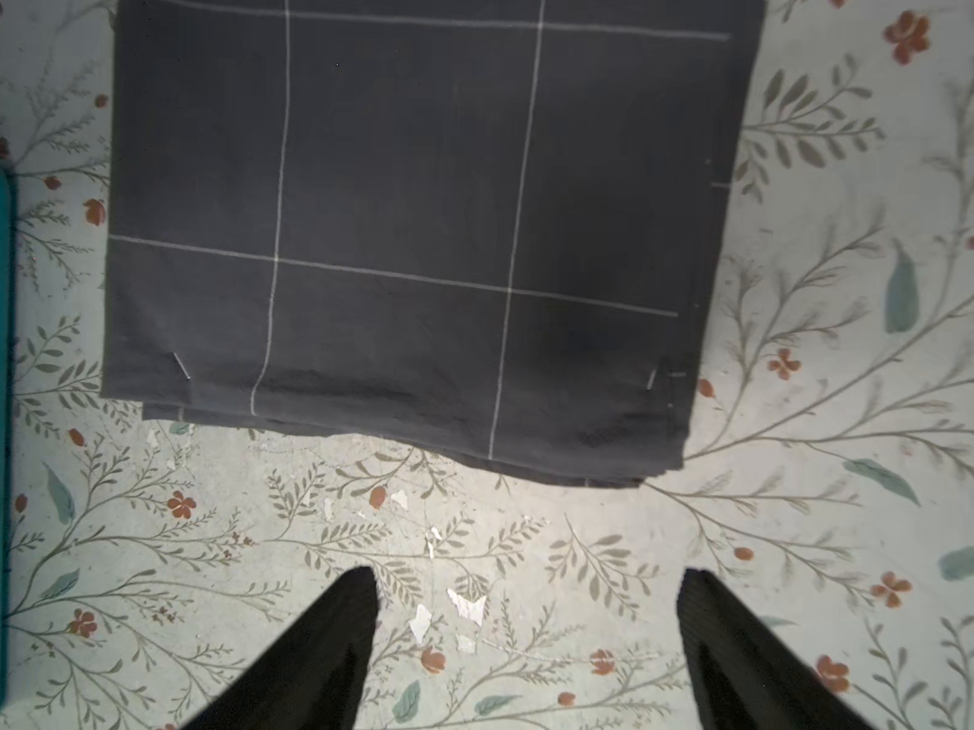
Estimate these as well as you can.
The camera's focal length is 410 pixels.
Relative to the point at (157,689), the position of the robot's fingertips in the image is higher.
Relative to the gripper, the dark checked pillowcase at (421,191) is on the left.
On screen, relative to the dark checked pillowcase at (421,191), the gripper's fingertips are lower.
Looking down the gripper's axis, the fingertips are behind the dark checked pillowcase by 0.10 metres.
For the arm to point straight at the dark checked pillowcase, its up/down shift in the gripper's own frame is 0.07 metres up.
